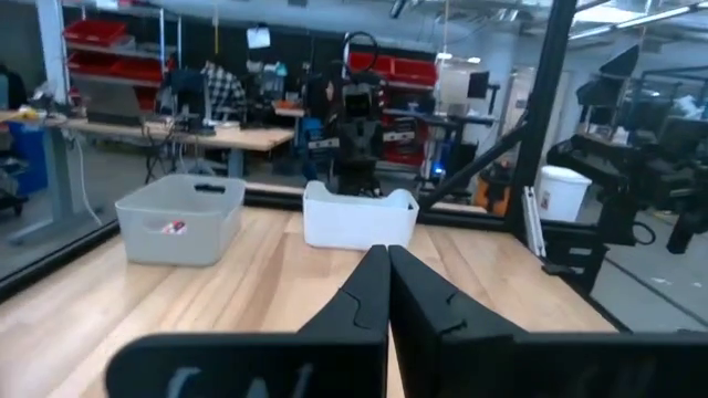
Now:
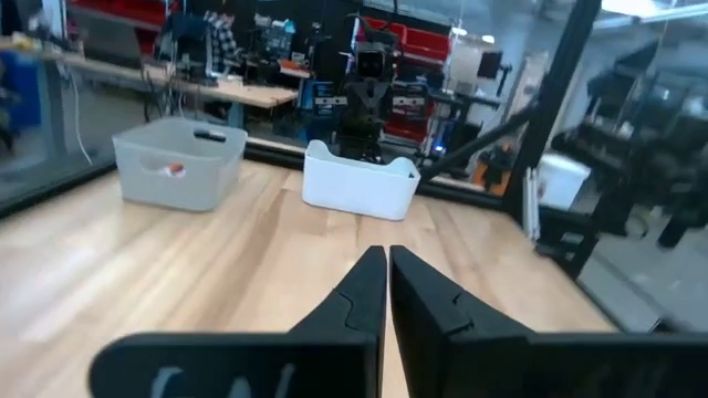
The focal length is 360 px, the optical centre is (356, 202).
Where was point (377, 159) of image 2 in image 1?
[376, 192]
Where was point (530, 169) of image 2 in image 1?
[527, 187]
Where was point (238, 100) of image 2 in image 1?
[236, 145]
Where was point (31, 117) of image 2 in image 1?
[38, 181]
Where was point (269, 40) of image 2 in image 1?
[262, 84]
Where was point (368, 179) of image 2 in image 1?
[368, 215]
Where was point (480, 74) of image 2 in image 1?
[470, 95]
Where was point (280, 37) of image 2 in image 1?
[273, 80]
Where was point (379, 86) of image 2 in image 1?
[368, 125]
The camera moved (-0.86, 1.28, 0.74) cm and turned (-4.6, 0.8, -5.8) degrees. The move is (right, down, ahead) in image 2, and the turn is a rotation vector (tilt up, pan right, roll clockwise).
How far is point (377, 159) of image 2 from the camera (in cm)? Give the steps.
Same point in image 1: (376, 192)
Lens distortion: small
With the camera's turn undone = (376, 192) rotated by (4.6, -0.8, 5.8) degrees = (373, 165)
Shift in y = 165 - 159 = 6 px, too small to triangulate
Estimated depth ~ 73.8 cm
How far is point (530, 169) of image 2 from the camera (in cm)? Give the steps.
Same point in image 1: (527, 187)
Lens distortion: small
With the camera's turn undone = (527, 187) rotated by (4.6, -0.8, 5.8) degrees = (524, 175)
Shift in x = 524 - 530 = -6 px, too small to triangulate
Estimated depth ~ 75.1 cm
